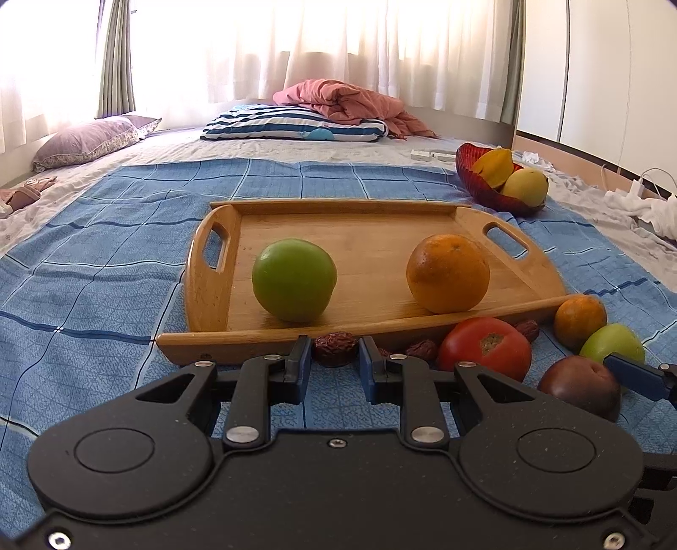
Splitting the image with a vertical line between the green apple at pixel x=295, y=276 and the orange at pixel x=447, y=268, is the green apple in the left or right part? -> Left.
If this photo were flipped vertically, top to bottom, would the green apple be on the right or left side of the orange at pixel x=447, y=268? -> Left.
